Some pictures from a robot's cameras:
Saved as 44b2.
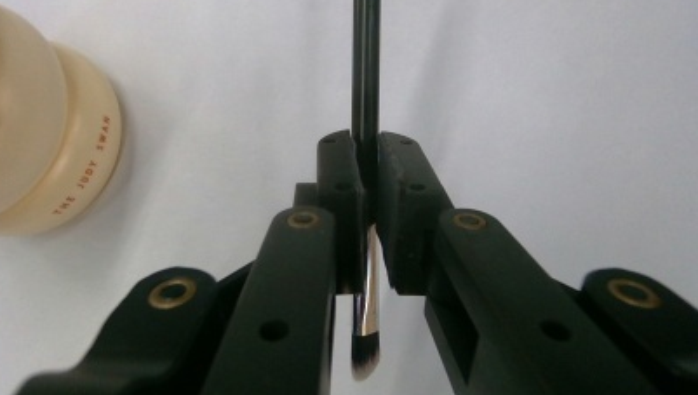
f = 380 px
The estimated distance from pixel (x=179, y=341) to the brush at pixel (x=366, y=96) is 7.3 centimetres.
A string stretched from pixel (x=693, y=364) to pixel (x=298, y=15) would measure 20.2 centimetres.
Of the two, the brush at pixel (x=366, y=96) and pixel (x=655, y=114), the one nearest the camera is the brush at pixel (x=366, y=96).
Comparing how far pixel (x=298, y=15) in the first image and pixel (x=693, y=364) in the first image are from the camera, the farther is pixel (x=298, y=15) in the first image.
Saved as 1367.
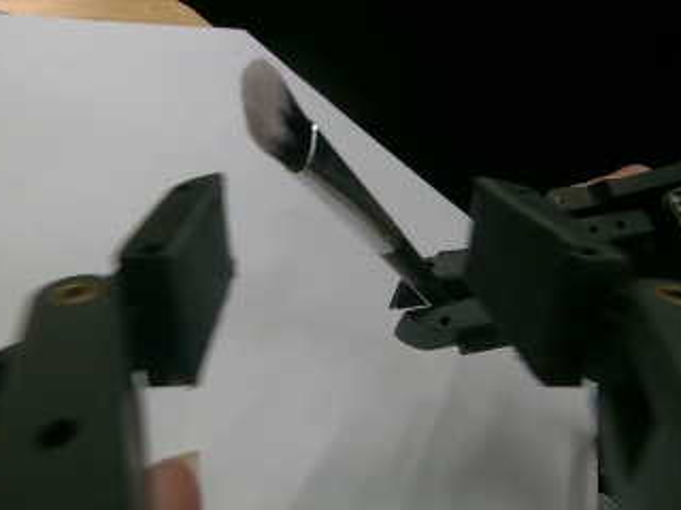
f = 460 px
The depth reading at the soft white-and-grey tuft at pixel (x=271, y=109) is 6.0 centimetres.
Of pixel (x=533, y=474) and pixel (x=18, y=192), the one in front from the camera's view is pixel (x=18, y=192).
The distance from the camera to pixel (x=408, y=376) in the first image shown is 15.8 centimetres.
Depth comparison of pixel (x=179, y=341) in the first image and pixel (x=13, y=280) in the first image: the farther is pixel (x=13, y=280) in the first image.
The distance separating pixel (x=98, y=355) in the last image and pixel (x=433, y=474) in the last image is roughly 21.6 centimetres.
